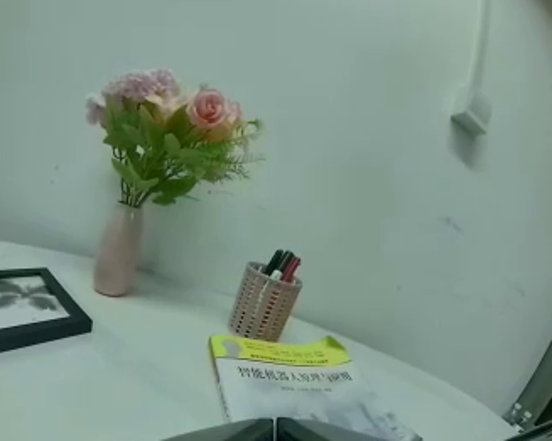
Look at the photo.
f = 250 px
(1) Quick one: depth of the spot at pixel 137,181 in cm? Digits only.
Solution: 30.4
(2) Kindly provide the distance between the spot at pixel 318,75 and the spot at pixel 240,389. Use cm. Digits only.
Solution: 54.3
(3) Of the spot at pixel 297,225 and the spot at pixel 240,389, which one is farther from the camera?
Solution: spot at pixel 297,225
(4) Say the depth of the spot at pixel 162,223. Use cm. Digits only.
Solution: 45.6
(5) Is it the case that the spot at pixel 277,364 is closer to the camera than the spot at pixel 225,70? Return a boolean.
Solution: True
